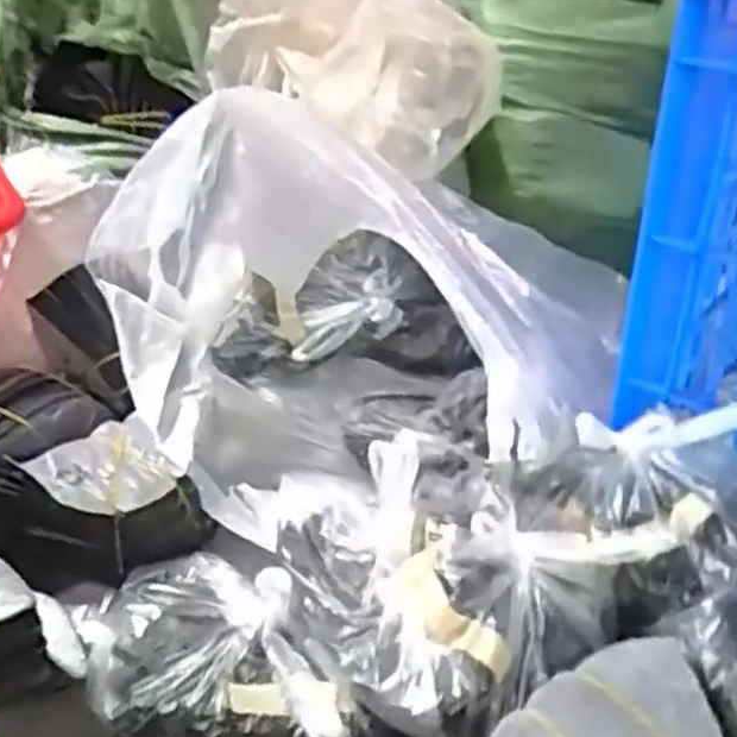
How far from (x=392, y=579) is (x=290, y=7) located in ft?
2.14

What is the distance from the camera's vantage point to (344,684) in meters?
0.57

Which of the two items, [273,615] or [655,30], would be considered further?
[655,30]

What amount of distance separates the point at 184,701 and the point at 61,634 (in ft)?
0.42

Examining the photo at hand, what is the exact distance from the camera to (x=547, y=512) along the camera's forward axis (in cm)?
65.7

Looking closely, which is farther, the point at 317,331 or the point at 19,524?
the point at 317,331

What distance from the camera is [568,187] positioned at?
3.307 ft

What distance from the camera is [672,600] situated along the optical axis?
1.939 ft

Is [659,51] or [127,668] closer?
[127,668]

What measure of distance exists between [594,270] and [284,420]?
0.35 meters

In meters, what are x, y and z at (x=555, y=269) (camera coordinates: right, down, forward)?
(0.188, -0.100, 0.884)

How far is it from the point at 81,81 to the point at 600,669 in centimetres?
87.1

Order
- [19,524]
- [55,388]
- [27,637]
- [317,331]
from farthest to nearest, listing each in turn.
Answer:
[317,331] → [55,388] → [19,524] → [27,637]

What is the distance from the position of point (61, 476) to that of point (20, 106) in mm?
549

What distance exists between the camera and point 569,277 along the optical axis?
886mm

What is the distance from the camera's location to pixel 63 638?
2.084ft

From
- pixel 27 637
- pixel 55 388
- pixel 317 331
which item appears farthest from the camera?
pixel 317 331

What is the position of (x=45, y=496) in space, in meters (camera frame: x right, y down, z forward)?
(-0.238, 0.094, 0.656)

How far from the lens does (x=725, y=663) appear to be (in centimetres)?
54.5

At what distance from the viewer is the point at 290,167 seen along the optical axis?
678mm

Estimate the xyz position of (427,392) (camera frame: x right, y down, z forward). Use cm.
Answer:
(5.5, 2.3, 83.1)

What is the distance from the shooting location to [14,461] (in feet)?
2.19

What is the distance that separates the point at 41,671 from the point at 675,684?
40.8cm
